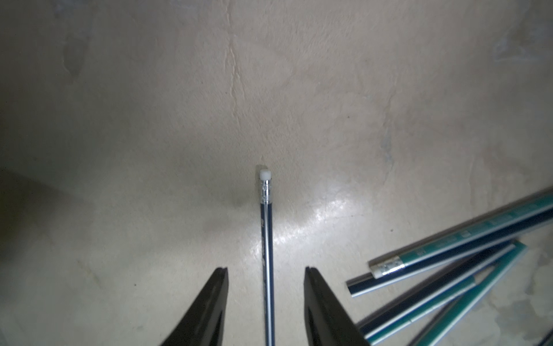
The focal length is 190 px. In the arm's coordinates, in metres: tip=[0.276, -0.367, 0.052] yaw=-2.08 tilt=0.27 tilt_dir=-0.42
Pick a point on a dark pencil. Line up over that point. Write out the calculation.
Dark pencil: pixel (267, 228)
Spot straight below the gripper: (271, 242)
Offset right in the picture ≈ -0.002 m
Offset up in the picture ≈ 0.010 m
Picture right, in the arm's axes = (cos(yaw), sin(yaw)) = (cos(-2.08), sin(-2.08)) = (-0.487, -0.873)
Picture up, in the arm's axes = (-sin(yaw), cos(yaw)) = (0.873, -0.487)
Move = offset right · picture right + offset up · picture up = -0.002 · (-0.487, -0.873) + 0.010 · (0.873, -0.487) = (0.010, -0.003) m
New position = tip + move = (0.276, -0.367) + (0.010, -0.003) = (0.286, -0.370) m
Distance to move = √(0.010² + (-0.003)²) = 0.010 m
Lined up before the move (within 0.02 m)? 0.010 < 0.02, so yes
